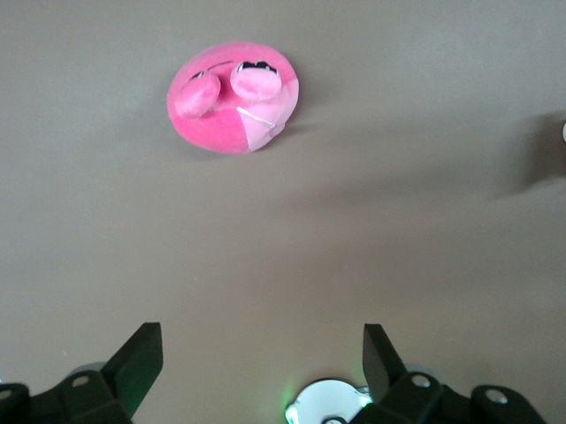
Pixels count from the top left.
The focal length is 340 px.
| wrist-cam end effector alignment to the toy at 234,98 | left 5.0 cm, then up 18.0 cm |
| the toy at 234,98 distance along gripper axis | 26.0 cm |
